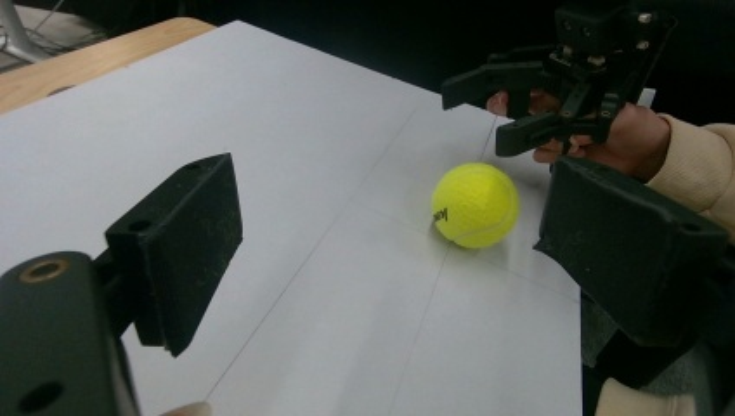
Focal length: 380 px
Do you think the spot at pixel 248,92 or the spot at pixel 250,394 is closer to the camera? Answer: The spot at pixel 250,394.
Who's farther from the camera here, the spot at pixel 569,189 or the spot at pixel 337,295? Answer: The spot at pixel 337,295.
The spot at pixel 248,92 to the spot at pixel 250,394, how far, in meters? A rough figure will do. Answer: About 0.33 metres.
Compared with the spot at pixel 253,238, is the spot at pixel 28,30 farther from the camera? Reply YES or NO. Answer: YES.
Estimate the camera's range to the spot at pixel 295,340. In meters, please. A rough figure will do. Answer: About 0.22 metres.
